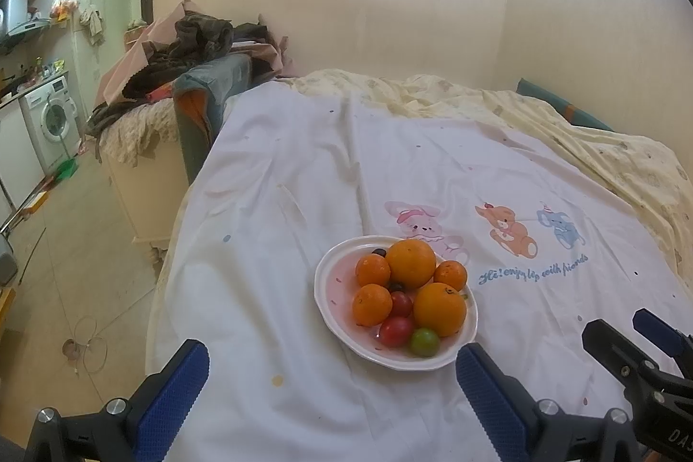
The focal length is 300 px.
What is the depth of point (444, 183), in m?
0.53
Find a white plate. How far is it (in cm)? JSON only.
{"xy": [336, 286], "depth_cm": 34.4}
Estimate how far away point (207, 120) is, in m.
0.43
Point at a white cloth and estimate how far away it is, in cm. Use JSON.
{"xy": [296, 430], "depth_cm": 21.5}
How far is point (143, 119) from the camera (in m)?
0.57
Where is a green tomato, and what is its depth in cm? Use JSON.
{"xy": [424, 342], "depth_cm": 28.1}
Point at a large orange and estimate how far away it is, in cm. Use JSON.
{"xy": [439, 310], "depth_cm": 28.9}
